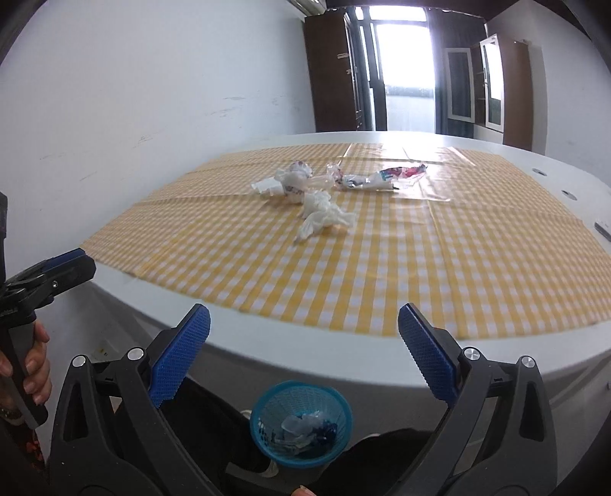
Operator: Tell me how far into the scene point (385, 120) sits, measured from the camera.
(A) 302 centimetres
(B) 756 centimetres
(C) 478 centimetres
Robot: A
Operator: Tell me how far into the scene point (298, 332) sits, measured from the camera.
(A) 18 centimetres
(B) 85 centimetres
(C) 39 centimetres
Robot: A
Operator: Tell me how far into the scene point (414, 352) sits, measured from the camera.
(A) 25 centimetres
(B) 9 centimetres
(C) 15 centimetres
Robot: B
Operator: Tell me how far into the scene point (211, 129) sits, measured from the camera.
(A) 156 centimetres
(B) 95 centimetres
Robot: B
